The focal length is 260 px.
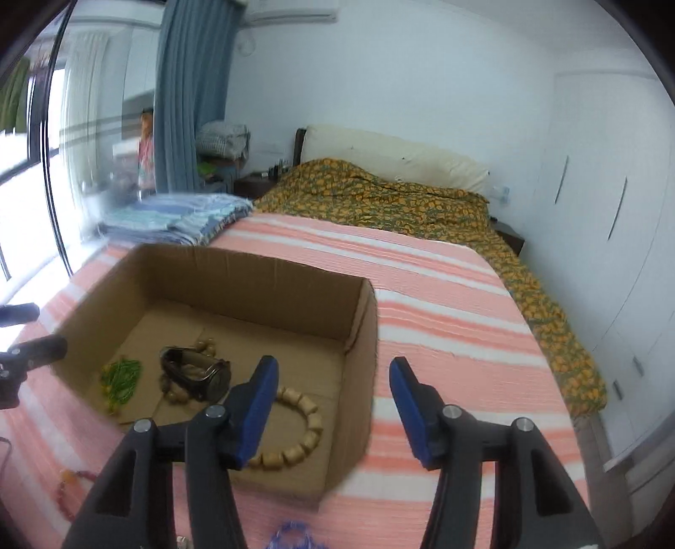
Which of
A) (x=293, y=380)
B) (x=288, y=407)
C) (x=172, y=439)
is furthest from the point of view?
(x=293, y=380)

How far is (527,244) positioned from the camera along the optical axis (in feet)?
6.707

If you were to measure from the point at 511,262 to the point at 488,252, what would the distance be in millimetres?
165

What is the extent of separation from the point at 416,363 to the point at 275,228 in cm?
40.4

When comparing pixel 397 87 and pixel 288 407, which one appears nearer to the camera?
pixel 288 407

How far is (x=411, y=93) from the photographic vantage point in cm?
167.5

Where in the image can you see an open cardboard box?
(363, 338)

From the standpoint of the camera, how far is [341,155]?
194.3 cm

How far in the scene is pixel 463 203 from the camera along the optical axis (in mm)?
1829

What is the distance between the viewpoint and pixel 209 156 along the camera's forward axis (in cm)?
186.5

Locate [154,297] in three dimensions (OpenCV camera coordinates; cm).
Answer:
(-24.6, 0.8, 29.7)

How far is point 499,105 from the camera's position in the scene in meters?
1.541

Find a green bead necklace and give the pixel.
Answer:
(120, 378)

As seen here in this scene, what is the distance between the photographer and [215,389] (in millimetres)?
202

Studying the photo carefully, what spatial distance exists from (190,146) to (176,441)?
1.996 metres

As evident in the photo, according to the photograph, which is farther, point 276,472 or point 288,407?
point 288,407

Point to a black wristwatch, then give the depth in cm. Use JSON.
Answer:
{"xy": [198, 372], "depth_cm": 21.2}

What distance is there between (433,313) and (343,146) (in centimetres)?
198.3

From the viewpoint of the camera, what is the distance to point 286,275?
0.256 meters

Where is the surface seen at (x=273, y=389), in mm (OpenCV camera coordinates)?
(-25, 41, 102)

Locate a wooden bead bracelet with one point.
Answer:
(298,427)
